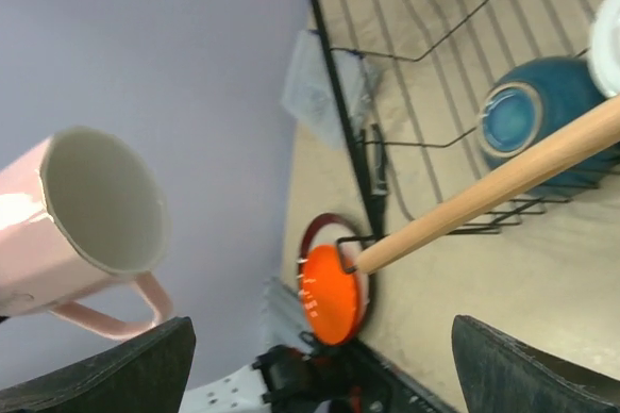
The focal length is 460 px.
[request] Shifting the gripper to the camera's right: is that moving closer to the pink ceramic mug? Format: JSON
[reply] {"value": "no"}
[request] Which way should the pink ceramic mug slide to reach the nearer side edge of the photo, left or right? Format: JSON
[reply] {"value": "left"}
